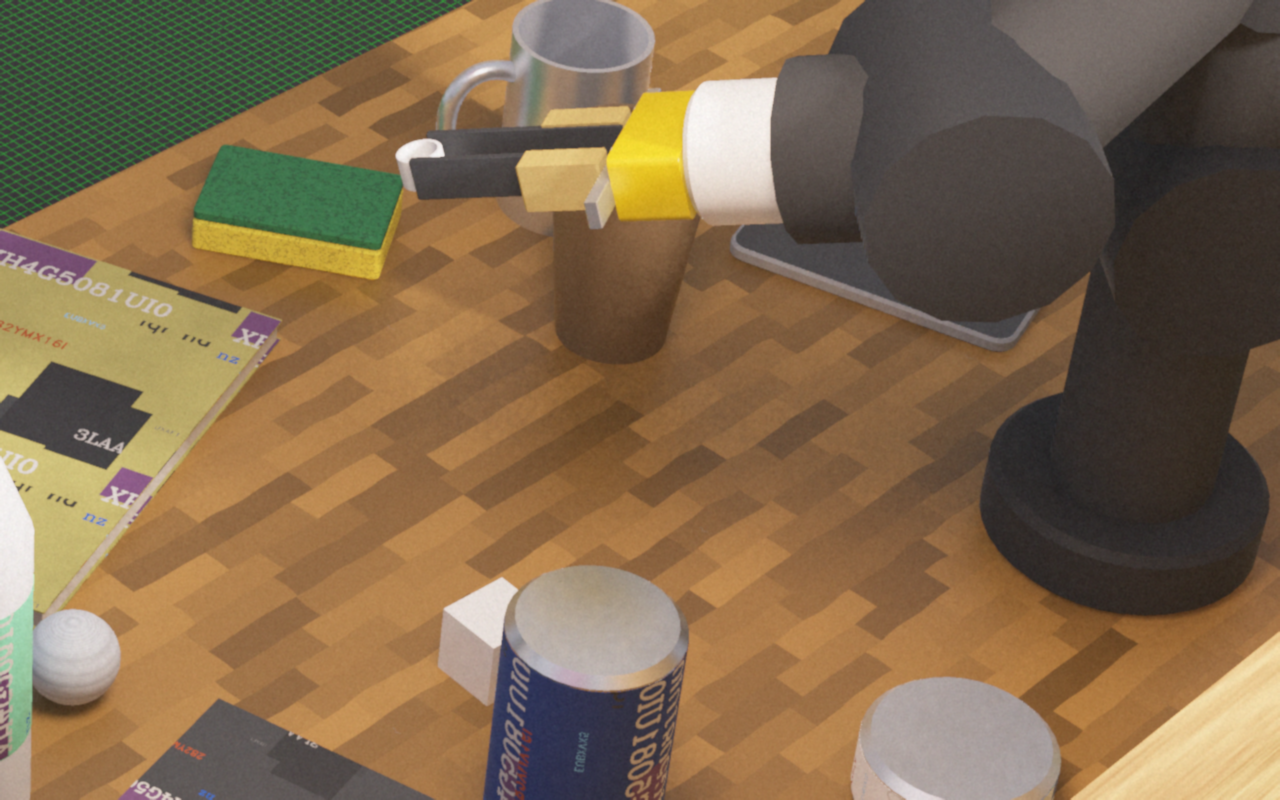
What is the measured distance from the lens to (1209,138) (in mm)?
1557

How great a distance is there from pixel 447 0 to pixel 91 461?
76.82 inches

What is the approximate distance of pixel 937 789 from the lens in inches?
60.22

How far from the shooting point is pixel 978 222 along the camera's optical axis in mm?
1444

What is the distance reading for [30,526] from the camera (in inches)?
56.45

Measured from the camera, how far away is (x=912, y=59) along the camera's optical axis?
145.4 centimetres

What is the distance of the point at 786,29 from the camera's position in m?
2.049

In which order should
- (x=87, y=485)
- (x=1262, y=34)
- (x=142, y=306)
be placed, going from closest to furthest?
(x=1262, y=34) < (x=87, y=485) < (x=142, y=306)

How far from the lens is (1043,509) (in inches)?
66.26

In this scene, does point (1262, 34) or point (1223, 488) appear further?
point (1223, 488)

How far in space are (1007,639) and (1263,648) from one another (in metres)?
0.770

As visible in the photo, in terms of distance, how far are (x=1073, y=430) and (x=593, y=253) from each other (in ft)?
0.794

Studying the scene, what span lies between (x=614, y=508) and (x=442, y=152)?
223 millimetres

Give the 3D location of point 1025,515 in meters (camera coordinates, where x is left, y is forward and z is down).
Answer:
(-0.174, 1.682, 0.052)

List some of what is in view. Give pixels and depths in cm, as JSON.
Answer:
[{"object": "ball", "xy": [74, 657], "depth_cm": 153.8}]

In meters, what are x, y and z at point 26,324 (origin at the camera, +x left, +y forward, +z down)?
(0.288, 1.746, -0.035)

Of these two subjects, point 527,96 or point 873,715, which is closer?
point 873,715

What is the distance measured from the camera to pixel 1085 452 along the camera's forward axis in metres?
1.675
